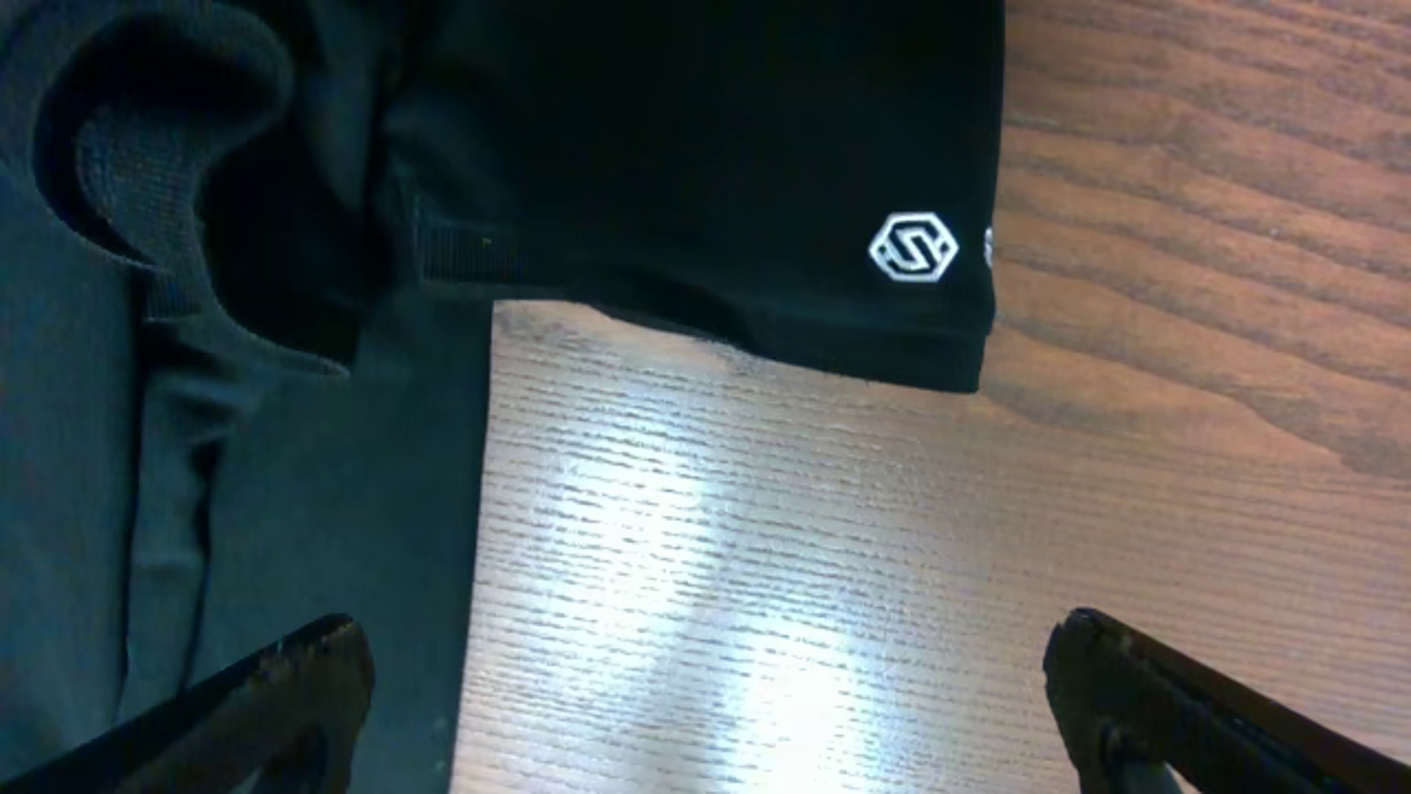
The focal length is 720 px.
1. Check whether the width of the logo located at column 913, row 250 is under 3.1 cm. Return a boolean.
True
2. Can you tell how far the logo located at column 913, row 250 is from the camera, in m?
~0.166 m
